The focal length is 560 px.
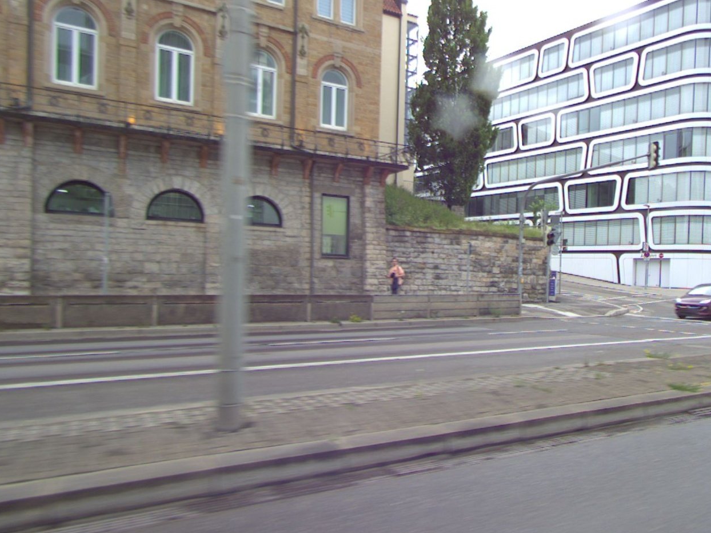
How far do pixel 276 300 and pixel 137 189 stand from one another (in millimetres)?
6085

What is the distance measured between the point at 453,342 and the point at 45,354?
26.4 feet

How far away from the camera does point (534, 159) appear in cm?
5856

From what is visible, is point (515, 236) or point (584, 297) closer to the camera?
point (515, 236)

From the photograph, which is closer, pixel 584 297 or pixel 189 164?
pixel 189 164

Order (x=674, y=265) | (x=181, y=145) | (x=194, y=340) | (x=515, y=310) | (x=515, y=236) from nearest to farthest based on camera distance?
(x=194, y=340), (x=181, y=145), (x=515, y=310), (x=515, y=236), (x=674, y=265)

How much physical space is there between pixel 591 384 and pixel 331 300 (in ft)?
37.8

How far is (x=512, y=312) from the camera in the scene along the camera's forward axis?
20.3 meters

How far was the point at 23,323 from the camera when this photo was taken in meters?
14.2

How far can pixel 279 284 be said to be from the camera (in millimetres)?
20716

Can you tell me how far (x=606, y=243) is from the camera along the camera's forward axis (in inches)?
1994

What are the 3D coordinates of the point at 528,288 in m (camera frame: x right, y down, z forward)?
(8.23, 0.99, 26.07)

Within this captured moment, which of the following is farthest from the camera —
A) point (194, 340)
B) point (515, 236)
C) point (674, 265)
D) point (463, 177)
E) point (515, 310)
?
point (674, 265)

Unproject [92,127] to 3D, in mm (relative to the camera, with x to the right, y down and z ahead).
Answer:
(-7778, -4005, 17807)

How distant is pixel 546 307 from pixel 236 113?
20.6 metres

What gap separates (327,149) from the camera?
21745 millimetres

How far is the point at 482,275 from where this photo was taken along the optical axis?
24.9 meters

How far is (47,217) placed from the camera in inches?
701

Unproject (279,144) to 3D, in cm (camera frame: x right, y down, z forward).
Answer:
(-269, -424, 2076)

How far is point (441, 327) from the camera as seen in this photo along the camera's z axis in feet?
52.8

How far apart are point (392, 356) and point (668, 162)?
45.2 metres

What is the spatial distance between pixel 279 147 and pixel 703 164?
3985 centimetres
